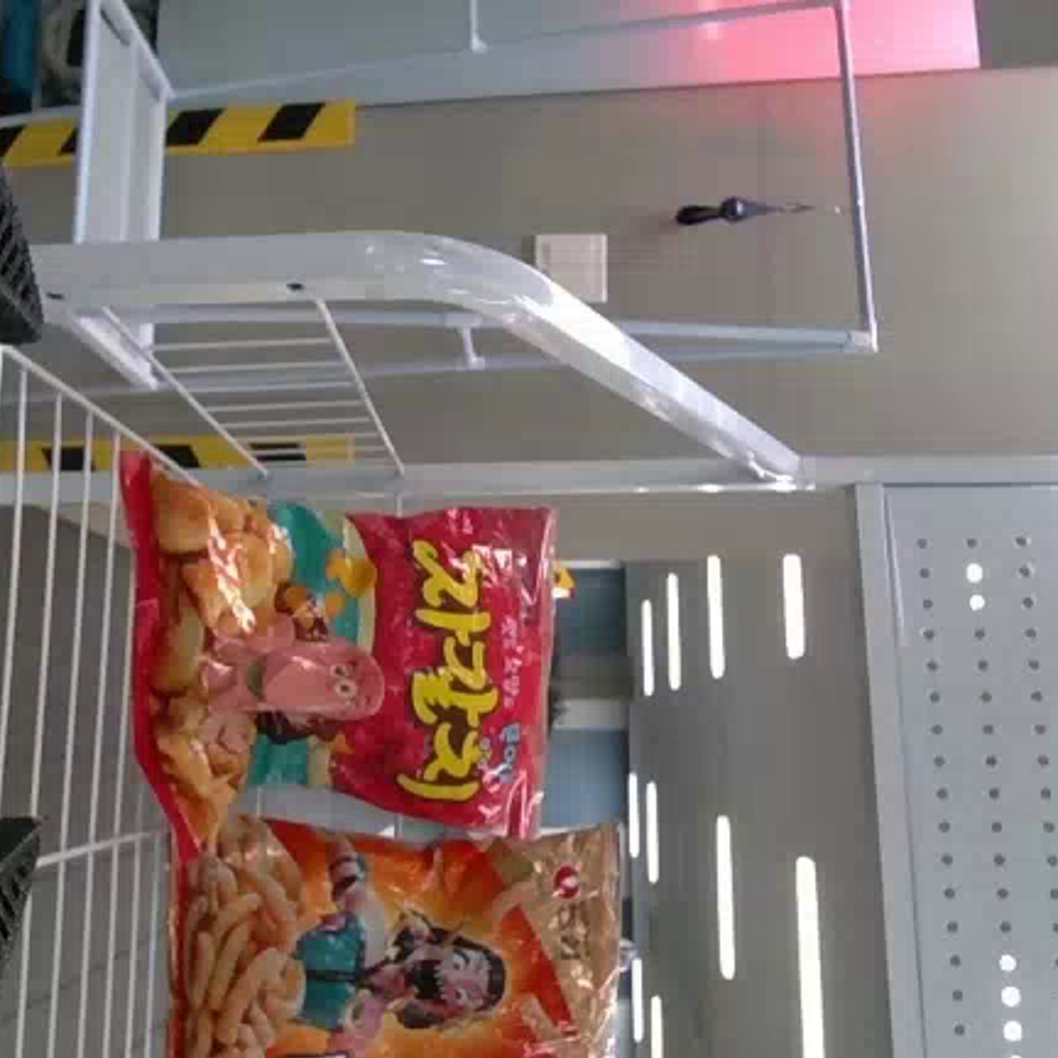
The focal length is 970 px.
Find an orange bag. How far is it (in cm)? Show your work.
Pixel: (383, 993)
Edges: (175, 987), (613, 999)
Size in pixels = √((613 - 175)² + (999 - 987)²) = 438 px
True size ≈ 20.2 cm
Depth = focal length · true size / size in pixels = 970 · 20.2 / 438 = 44.7 cm
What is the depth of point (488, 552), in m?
0.481
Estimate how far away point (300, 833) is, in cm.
45.5
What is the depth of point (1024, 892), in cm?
46.7
